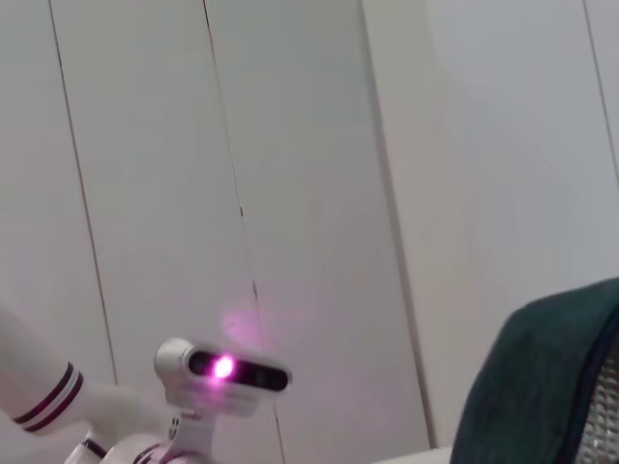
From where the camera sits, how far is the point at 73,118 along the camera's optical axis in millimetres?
1331

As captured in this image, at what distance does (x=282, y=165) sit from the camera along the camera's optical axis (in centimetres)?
132.6

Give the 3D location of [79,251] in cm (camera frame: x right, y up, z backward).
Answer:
(-54.0, -4.1, -134.9)

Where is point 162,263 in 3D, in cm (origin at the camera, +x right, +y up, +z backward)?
(-35.3, -6.8, -134.8)

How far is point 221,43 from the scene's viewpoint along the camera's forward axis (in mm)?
1317

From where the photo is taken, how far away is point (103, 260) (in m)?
1.349

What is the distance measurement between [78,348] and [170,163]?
0.476 m

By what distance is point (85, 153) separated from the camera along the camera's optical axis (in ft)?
4.378

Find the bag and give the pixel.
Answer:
(542, 388)

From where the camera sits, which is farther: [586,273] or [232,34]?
[232,34]

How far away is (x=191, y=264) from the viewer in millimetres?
1346

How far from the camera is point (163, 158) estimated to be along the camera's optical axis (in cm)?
133.2

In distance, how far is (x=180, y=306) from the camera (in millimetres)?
1353

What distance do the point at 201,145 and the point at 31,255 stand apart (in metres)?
0.464

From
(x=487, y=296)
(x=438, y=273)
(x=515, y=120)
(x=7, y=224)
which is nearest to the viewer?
(x=515, y=120)

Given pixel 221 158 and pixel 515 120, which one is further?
pixel 221 158

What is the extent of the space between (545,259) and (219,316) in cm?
81.6

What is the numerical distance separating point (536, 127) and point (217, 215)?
0.803 meters
